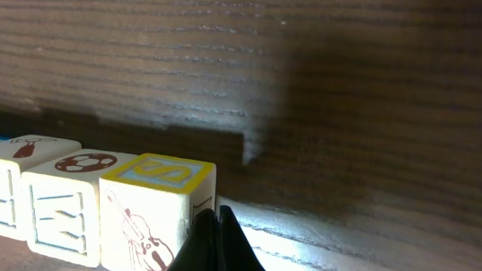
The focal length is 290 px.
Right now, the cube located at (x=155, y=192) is 1.0 inches from the gripper tips.
